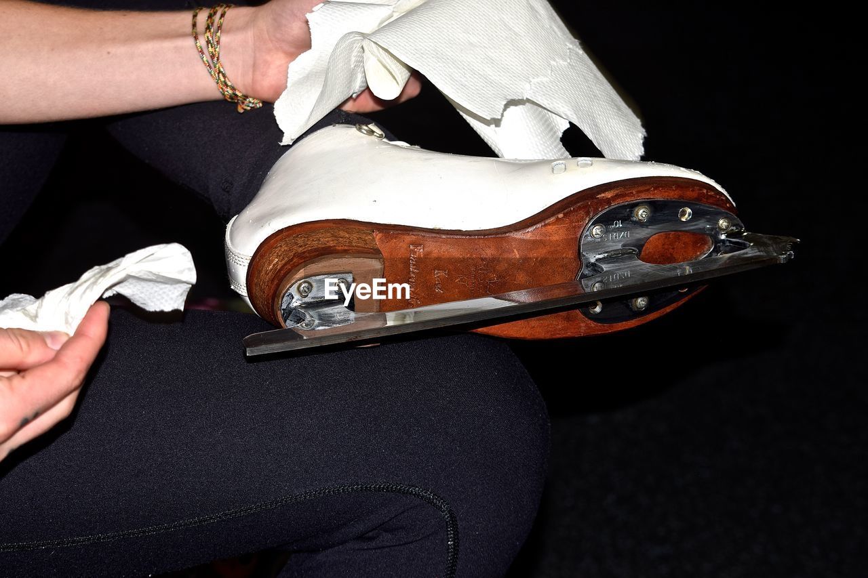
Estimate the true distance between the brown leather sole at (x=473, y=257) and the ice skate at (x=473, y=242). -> 0.007 m
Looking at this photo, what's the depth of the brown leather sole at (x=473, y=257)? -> 0.603 m
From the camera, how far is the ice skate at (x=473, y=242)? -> 0.603 m
